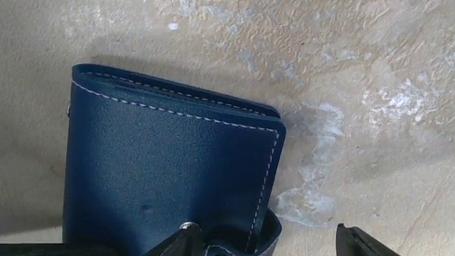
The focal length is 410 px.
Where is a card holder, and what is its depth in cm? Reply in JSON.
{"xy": [176, 144], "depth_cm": 13.8}
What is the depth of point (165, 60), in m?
0.15
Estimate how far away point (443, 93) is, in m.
0.16
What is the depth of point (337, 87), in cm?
15.3
